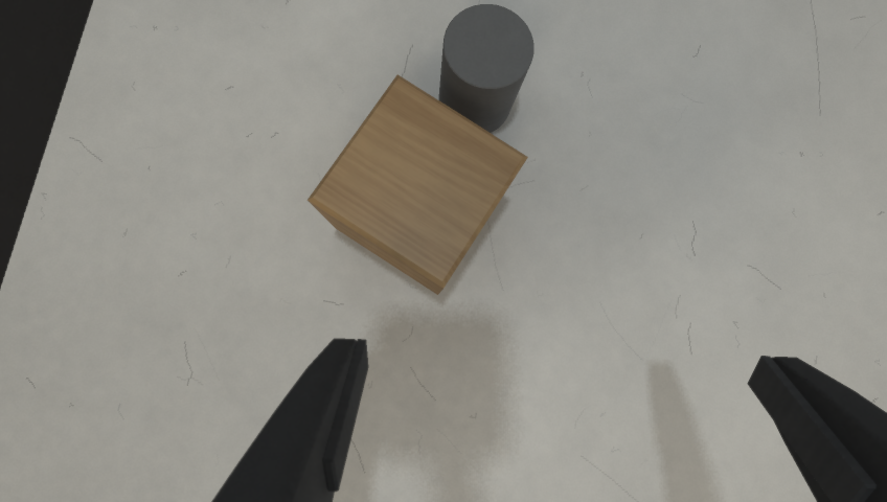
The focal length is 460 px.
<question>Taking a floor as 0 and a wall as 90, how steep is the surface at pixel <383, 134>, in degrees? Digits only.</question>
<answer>0</answer>
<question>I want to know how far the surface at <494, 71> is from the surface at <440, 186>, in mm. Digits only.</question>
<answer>48</answer>
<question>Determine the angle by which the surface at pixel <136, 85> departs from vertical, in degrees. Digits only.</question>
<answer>90</answer>
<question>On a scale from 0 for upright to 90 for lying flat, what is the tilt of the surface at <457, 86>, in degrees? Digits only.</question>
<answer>0</answer>
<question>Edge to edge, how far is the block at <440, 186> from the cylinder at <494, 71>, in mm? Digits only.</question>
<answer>14</answer>
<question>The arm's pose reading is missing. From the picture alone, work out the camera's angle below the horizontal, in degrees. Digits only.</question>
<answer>82</answer>
